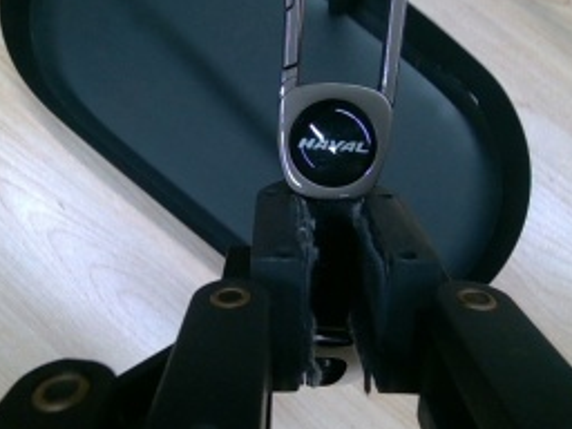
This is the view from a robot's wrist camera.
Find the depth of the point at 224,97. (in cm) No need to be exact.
27 cm
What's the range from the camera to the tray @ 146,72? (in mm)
268 mm
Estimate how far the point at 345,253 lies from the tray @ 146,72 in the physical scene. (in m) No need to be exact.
0.21 m
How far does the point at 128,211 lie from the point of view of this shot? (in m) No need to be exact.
0.27 m
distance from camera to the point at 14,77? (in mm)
268 mm
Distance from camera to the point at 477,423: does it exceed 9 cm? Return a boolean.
False
